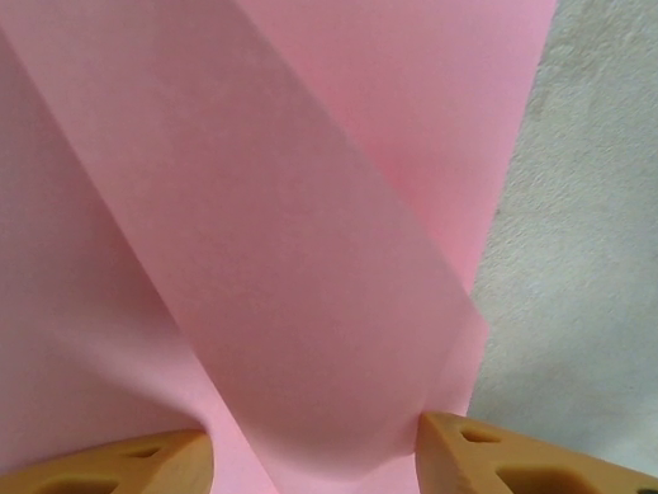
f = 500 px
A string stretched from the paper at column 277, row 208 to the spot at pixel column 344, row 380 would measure 32 millimeters.
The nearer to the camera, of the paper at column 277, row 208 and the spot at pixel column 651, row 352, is the paper at column 277, row 208.
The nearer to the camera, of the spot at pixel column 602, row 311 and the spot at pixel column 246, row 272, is the spot at pixel column 246, row 272.
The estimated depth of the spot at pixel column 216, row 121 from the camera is 63 millimeters.
